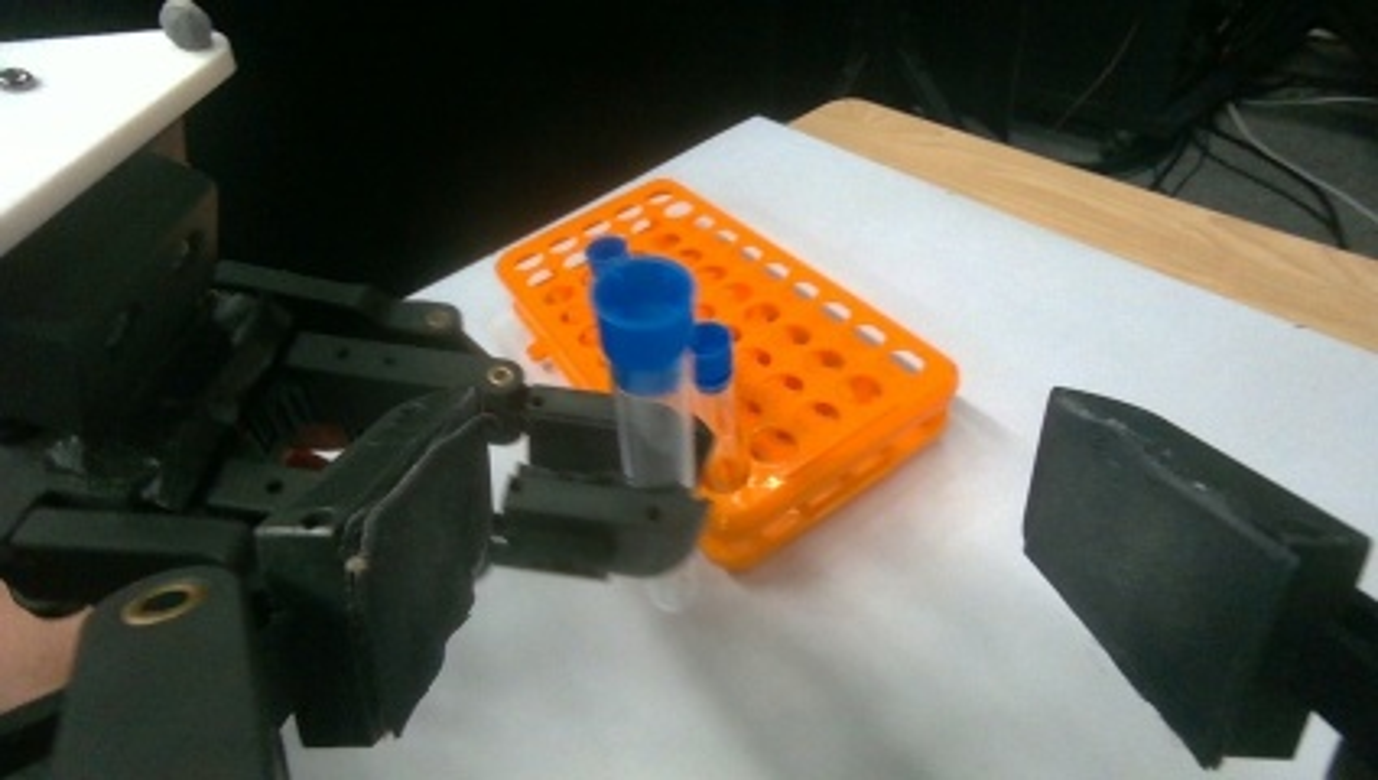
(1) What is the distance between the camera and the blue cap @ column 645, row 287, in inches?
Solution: 4.3
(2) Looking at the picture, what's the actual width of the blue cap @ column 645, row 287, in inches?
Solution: 0.5
